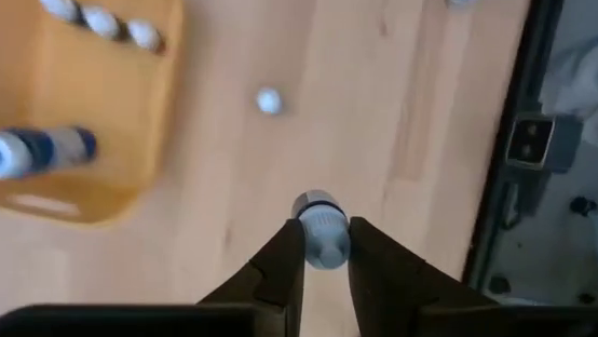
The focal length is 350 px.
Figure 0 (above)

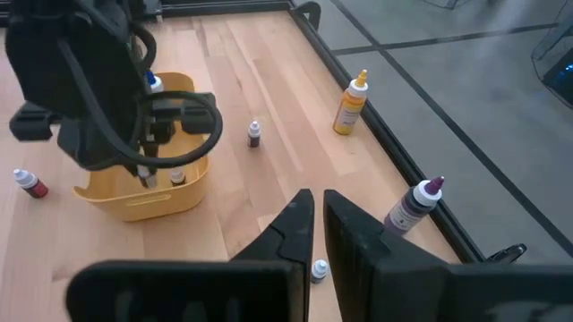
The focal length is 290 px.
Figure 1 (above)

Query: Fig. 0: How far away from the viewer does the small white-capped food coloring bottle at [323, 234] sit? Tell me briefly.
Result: Roughly 97 mm.
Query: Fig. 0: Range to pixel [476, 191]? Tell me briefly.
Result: About 337 mm from the camera.
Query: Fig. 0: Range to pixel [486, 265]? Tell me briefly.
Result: Pixel [486, 265] sits about 339 mm away.
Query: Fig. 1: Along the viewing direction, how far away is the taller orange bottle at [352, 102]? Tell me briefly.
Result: Depth: 448 mm.
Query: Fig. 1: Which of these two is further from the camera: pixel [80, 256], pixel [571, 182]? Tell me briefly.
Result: Pixel [571, 182] is more distant.
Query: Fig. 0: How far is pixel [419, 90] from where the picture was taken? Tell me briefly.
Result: Approximately 324 mm.
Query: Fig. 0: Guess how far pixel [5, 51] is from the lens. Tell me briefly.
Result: Its depth is about 275 mm.
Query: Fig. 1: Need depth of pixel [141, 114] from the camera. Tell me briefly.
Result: Close to 227 mm.
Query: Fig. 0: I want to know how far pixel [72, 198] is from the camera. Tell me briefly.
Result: It's 277 mm away.
